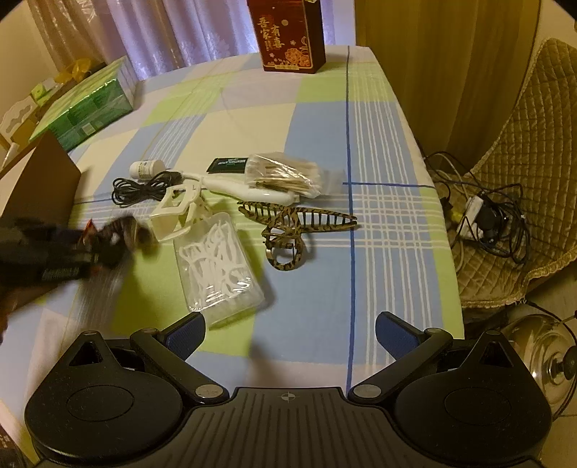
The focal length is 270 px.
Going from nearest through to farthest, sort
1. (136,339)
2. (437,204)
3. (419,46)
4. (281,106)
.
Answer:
1. (136,339)
2. (437,204)
3. (281,106)
4. (419,46)

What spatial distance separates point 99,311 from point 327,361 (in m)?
0.229

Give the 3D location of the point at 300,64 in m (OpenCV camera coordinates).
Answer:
(0.025, -0.326, 0.396)

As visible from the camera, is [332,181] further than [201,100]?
No

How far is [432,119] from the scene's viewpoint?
0.609 m

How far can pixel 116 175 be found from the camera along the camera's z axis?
1.122ft

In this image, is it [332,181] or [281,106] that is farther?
[281,106]

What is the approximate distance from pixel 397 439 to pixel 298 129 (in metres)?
0.339

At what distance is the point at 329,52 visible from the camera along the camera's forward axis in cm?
46.1

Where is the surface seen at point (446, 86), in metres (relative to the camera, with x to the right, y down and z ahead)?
(0.416, -0.423, 0.514)

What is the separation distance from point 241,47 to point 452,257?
60.56 inches

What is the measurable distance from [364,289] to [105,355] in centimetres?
18.3

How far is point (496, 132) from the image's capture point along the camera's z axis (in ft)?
1.905

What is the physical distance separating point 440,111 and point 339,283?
2.193ft

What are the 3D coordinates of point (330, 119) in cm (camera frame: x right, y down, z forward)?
(5.8, -17.2, 32.5)

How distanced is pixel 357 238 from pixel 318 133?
0.159 m

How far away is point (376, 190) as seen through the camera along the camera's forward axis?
0.833ft

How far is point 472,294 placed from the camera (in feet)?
1.595

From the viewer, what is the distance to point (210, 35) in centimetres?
107.2

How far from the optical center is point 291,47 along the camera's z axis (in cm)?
36.9

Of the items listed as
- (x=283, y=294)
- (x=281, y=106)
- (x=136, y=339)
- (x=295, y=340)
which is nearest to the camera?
(x=136, y=339)

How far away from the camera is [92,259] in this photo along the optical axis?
0.576ft

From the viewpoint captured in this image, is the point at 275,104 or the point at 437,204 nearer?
the point at 437,204
